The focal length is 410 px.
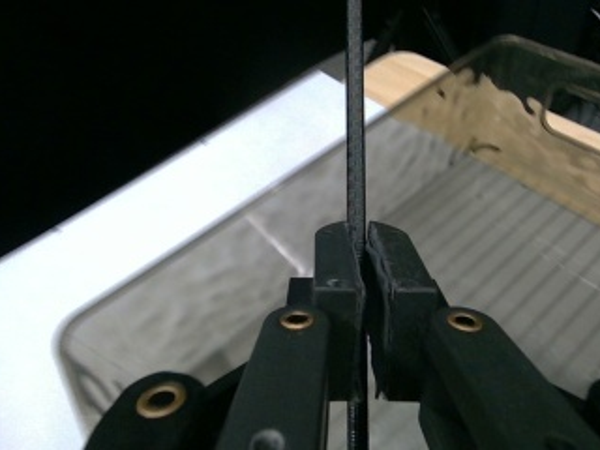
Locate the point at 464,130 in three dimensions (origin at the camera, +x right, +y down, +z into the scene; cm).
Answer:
(10.4, -6.0, 25.3)

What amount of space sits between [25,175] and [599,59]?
1385mm

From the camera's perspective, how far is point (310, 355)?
6.0cm

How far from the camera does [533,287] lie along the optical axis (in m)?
0.202

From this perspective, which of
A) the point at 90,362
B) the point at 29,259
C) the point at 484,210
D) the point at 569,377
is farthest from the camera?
the point at 29,259

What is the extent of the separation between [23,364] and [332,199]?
19.9 centimetres

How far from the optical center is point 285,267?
0.217 m

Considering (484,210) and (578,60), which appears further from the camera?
(484,210)

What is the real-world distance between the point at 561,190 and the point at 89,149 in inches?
19.40

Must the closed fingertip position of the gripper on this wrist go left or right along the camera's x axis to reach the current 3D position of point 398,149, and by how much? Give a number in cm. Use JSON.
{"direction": "right", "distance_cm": 4.0}

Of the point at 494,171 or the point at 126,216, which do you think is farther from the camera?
the point at 126,216

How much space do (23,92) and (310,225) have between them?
0.394 meters

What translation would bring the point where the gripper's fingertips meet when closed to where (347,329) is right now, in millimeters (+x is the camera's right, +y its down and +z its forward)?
(-5, 12, -39)

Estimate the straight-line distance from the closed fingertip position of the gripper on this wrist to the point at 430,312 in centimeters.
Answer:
4.3

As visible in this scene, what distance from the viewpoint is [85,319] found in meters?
0.152

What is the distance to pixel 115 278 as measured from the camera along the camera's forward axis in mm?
263

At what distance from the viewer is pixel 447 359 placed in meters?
0.061

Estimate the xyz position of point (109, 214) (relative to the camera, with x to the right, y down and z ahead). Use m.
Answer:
(-0.137, -0.007, 0.300)

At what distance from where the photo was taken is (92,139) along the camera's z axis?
1.636 feet

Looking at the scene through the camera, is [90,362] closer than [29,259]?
Yes

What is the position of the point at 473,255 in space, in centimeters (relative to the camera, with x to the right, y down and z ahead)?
(9.6, 1.7, 22.0)

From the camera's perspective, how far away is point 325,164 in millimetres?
189

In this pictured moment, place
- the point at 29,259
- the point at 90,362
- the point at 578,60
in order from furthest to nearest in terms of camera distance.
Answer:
the point at 29,259, the point at 578,60, the point at 90,362

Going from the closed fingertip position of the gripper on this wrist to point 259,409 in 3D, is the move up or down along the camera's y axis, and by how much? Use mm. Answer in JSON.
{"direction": "down", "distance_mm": 16}

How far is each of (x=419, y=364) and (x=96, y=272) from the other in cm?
24.9

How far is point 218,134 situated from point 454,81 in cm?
19.1

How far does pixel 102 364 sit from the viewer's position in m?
0.160
